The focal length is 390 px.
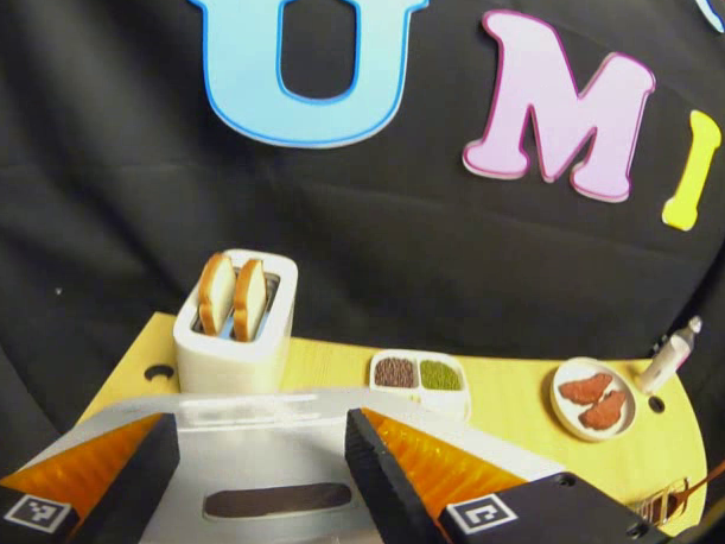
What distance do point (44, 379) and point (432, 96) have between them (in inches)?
39.83

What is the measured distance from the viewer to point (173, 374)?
1.642 feet

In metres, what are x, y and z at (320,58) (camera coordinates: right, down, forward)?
(-0.036, -0.326, 0.439)

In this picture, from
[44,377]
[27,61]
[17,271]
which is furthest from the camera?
[44,377]

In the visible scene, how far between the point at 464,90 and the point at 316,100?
21.6 cm

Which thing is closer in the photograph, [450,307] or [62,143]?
[62,143]

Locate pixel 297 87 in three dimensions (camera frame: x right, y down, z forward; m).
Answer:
(-0.074, -0.286, 0.457)

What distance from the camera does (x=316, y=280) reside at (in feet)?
2.049

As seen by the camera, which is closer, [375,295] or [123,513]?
[123,513]

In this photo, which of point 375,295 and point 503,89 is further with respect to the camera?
point 375,295

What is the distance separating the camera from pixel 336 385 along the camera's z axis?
551mm

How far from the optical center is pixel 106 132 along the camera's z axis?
436mm

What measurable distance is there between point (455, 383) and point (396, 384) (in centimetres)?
10.0

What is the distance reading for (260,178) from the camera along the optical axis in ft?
1.730

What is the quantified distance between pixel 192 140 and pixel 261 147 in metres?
0.104

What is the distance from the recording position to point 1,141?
1.237 feet

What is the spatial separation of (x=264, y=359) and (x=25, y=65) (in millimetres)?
628

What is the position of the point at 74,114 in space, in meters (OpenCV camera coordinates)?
(-0.419, -0.279, 0.404)

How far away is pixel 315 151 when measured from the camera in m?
0.515

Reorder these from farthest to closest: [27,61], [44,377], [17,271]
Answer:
[44,377]
[17,271]
[27,61]

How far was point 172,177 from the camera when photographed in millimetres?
505

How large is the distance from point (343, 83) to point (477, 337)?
551 mm

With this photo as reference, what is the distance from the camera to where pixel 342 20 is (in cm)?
41.0
